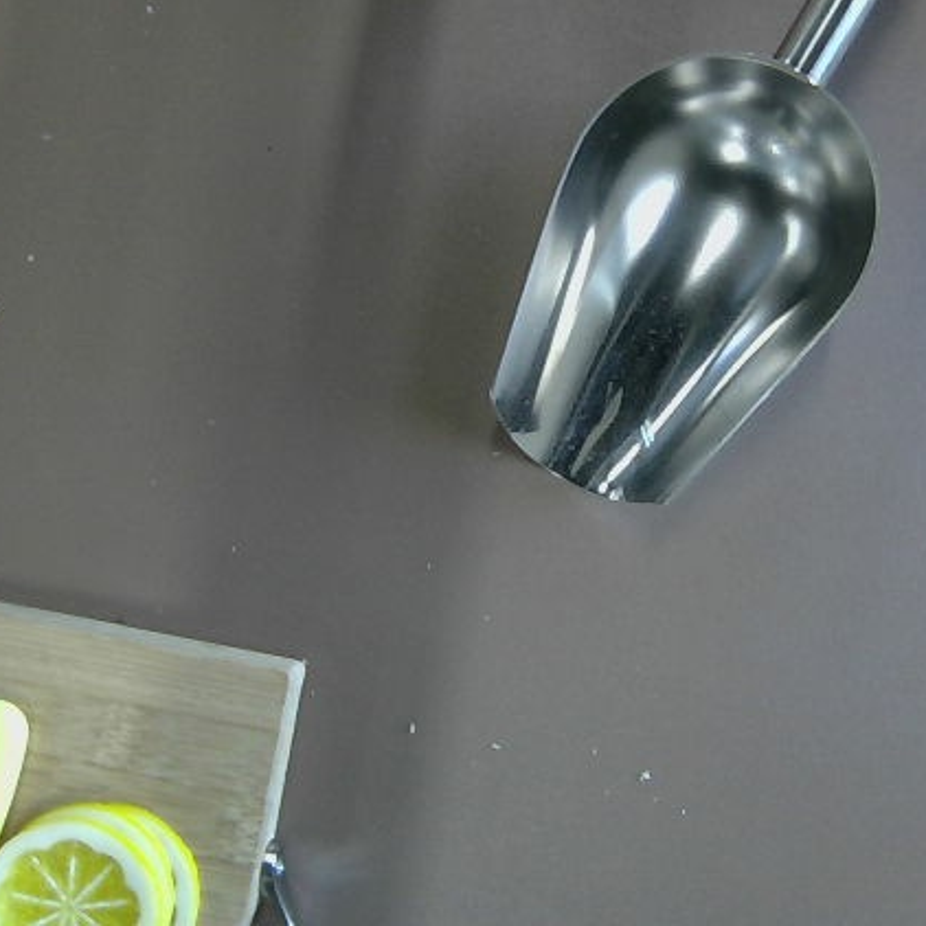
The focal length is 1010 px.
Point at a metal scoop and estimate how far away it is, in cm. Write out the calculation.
Position in the image: (705, 244)
Endpoints: (597, 114), (874, 225)
Span in pixels = √((874 - 597)² + (225 - 114)²) = 298 px
Actual span ≈ 9.1 cm
Depth = focal length × actual span / span in pixels = 1010 × 9.1 / 298 = 30.8 cm
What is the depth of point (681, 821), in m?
0.345
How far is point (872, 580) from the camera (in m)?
0.347
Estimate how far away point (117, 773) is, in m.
0.331
